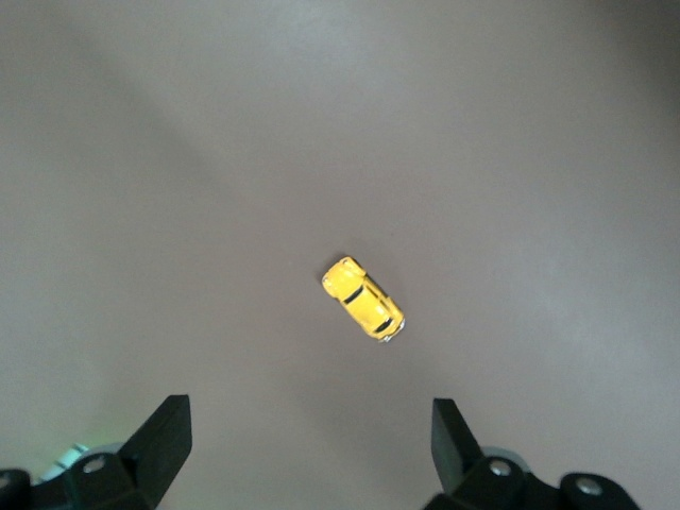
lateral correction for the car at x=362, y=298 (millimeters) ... right: 36
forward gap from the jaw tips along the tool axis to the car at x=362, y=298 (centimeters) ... 29.5
